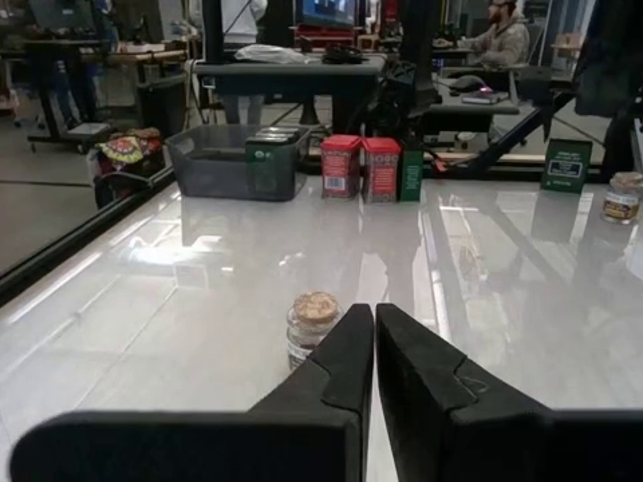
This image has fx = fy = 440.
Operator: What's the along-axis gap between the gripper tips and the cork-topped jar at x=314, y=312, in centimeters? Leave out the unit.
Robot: 15.3
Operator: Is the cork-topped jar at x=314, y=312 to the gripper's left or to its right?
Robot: left
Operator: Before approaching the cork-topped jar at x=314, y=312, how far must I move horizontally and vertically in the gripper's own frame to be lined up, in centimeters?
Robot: left by 2.4, down by 8.2
